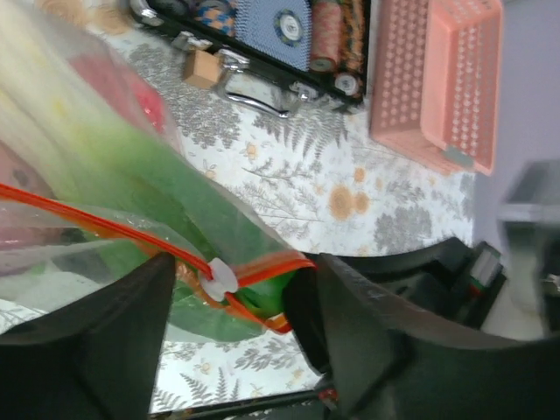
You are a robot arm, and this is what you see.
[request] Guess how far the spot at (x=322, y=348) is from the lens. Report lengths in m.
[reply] 0.211 metres
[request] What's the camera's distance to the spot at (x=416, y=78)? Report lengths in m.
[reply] 0.495 metres
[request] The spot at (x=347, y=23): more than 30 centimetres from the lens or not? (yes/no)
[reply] yes
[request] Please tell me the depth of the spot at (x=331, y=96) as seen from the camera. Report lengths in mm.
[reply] 444 millimetres
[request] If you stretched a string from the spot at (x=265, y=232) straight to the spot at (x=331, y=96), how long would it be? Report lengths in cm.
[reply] 29.0 centimetres
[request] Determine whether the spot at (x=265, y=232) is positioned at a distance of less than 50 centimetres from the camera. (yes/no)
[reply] yes
